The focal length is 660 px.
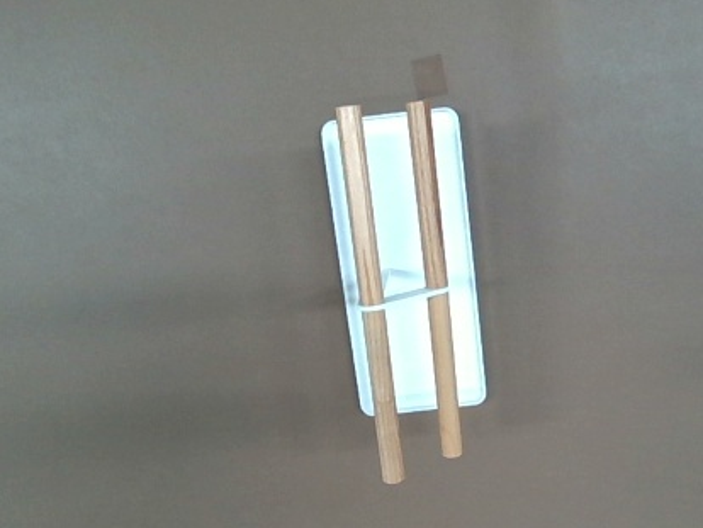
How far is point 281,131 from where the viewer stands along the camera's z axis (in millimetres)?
525

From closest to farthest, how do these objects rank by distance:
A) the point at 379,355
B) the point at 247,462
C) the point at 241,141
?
the point at 379,355 → the point at 241,141 → the point at 247,462

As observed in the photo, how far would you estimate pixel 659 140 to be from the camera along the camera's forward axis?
496mm

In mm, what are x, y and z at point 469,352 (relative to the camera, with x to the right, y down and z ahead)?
(96, 71, 522)

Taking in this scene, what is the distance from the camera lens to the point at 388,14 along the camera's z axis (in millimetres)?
505

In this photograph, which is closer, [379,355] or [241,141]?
[379,355]

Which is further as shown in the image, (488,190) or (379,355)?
(488,190)

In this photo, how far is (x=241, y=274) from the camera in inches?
21.42

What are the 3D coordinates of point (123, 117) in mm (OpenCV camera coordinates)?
(-173, -110, 536)

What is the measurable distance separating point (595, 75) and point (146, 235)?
0.371 m

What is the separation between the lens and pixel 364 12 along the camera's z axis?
0.507 meters

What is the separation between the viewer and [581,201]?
1.668ft

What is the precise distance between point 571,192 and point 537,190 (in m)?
0.027

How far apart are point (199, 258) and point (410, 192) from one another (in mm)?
179

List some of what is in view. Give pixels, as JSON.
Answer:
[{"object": "rack", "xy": [403, 365]}]

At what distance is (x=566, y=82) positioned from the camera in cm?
49.8

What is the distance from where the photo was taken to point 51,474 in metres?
0.585

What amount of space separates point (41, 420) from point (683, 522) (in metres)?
0.564
